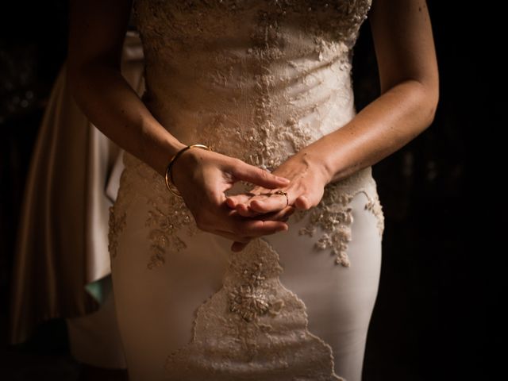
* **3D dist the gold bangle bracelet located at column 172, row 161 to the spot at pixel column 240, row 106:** 0.13 metres
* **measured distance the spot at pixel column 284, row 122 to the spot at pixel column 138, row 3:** 0.25 metres
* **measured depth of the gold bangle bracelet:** 1.16 metres
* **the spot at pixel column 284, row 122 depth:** 1.25 metres
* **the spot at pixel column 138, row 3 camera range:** 1.25 metres
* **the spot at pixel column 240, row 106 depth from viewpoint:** 1.24 metres
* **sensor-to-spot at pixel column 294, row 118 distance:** 1.25 metres
